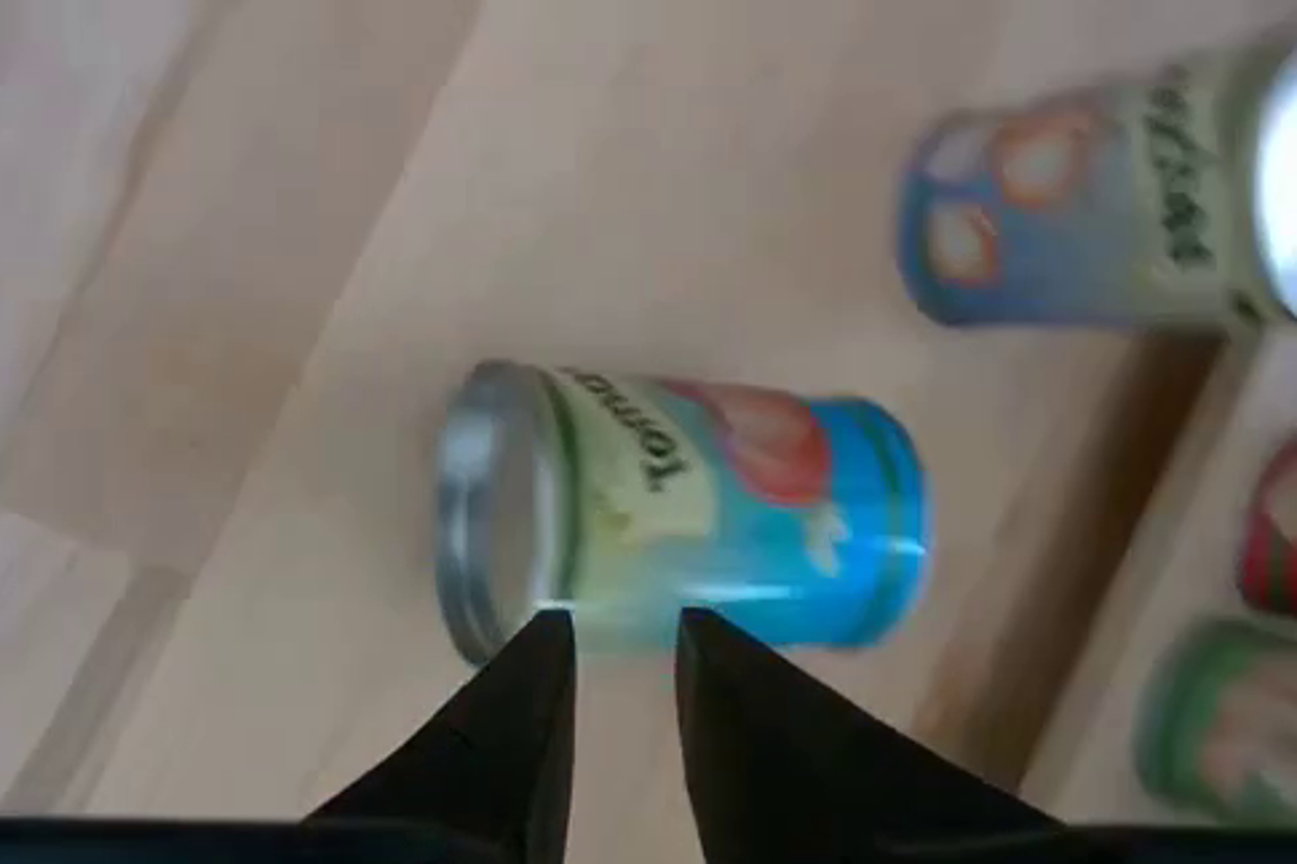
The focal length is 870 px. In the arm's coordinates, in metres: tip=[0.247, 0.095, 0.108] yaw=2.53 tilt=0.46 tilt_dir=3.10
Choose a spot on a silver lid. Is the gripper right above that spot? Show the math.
Silver lid: pixel (498, 485)
Going straight down, the gripper lands at: (403, 523)
Offset right in the picture ≈ 0.009 m
Offset up in the picture ≈ 0.014 m
Picture right, in the arm's axes = (cos(yaw), sin(yaw)) = (cos(2.53), sin(2.53)) = (-0.819, 0.574)
Picture up, in the arm's axes = (-sin(yaw), cos(yaw)) = (-0.574, -0.819)
Move = offset right × picture right + offset up × picture up = 0.009 × (-0.819, 0.574) + 0.014 × (-0.574, -0.819) = (-0.015, -0.006) m
Goal = tip + move = (0.247, 0.095) + (-0.015, -0.006) = (0.232, 0.089) m
Length of the move = √((-0.015)² + (-0.006)²) = 0.016 m
Lined up (within 0.02 m)? 0.016 < 0.02, so yes
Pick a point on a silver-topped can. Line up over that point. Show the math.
Silver-topped can: pixel (1164, 199)
Going straight down, the gripper lands at: (403, 523)
Offset right in the picture ≈ 0.152 m
Offset up in the picture ≈ 0.075 m
Picture right, in the arm's axes = (cos(yaw), sin(yaw)) = (cos(2.53), sin(2.53)) = (-0.819, 0.574)
Picture up, in the arm's axes = (-sin(yaw), cos(yaw)) = (-0.574, -0.819)
Move = offset right × picture right + offset up × picture up = 0.152 × (-0.819, 0.574) + 0.075 × (-0.574, -0.819) = (-0.168, 0.026) m
Goal = tip + move = (0.247, 0.095) + (-0.168, 0.026) = (0.079, 0.121) m
Length of the move = √((-0.168)² + 0.026²) = 0.170 m
Lined up before moving (within 0.02 m)? 0.170 ≥ 0.02, so no
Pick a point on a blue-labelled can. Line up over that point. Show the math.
Blue-labelled can: pixel (648, 496)
Going straight down, the gripper lands at: (403, 523)
Offset right in the picture ≈ 0.033 m
Offset up in the picture ≈ 0.012 m
Picture right, in the arm's axes = (cos(yaw), sin(yaw)) = (cos(2.53), sin(2.53)) = (-0.819, 0.574)
Picture up, in the arm's axes = (-sin(yaw), cos(yaw)) = (-0.574, -0.819)
Move = offset right × picture right + offset up × picture up = 0.033 × (-0.819, 0.574) + 0.012 × (-0.574, -0.819) = (-0.034, 0.009) m
Goal = tip + move = (0.247, 0.095) + (-0.034, 0.009) = (0.213, 0.104) m
Length of the move = √((-0.034)² + 0.009²) = 0.035 m
Lined up before moving (within 0.02 m)? 0.035 ≥ 0.02, so no
